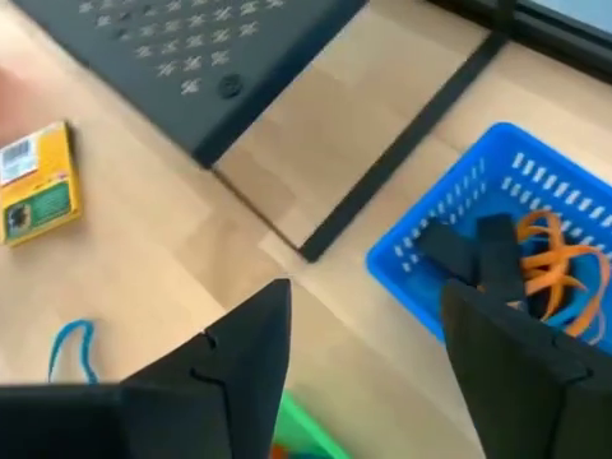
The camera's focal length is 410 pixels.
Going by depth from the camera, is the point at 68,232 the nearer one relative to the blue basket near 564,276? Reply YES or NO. NO
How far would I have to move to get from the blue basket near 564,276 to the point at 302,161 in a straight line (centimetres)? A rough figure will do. approx. 19 cm
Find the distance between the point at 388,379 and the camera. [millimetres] approx. 246 mm
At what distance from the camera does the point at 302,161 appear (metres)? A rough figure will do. approx. 0.31 m
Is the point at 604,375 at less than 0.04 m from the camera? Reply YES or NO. NO
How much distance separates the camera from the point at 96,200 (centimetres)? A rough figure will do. approx. 35 cm
